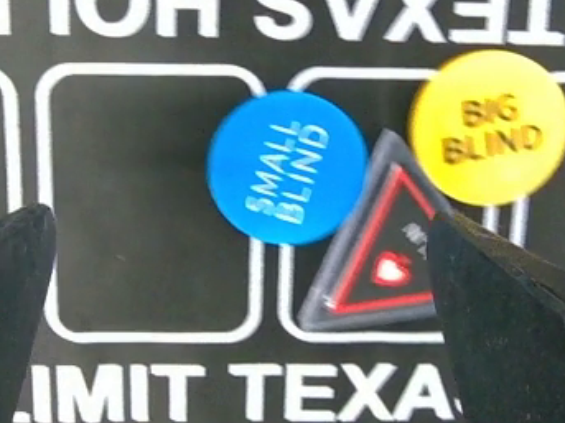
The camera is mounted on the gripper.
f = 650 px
If this photo were rotated a quarter turn clockwise, which part would the yellow button seen at (490, 117) end up in, bottom or top? bottom
From the camera's view, does putting your hand on the left side of the blue button seen at (287, 153) and pushing move the blue button seen at (287, 153) toward the yellow button seen at (490, 117)? yes
